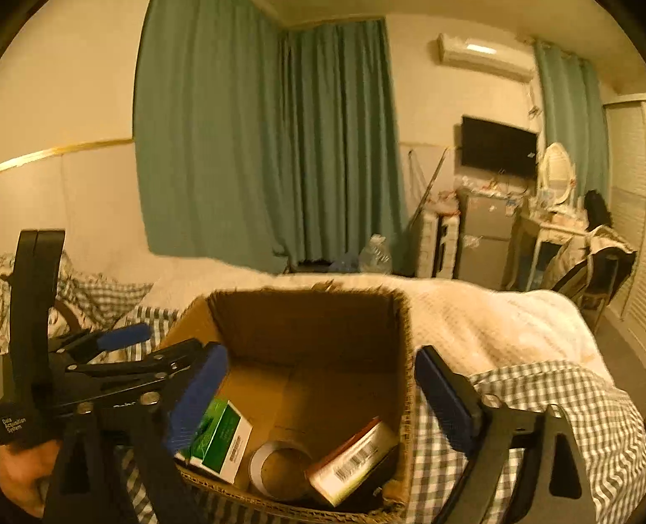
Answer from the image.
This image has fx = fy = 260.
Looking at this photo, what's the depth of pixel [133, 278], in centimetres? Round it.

Around 61 cm

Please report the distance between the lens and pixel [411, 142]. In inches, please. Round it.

Around 74 in

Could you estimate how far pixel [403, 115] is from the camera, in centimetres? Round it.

Around 181 cm

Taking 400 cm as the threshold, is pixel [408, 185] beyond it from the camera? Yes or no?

No

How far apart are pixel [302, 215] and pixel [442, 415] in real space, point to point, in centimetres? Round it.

Around 234 cm

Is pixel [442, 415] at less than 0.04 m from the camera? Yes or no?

No

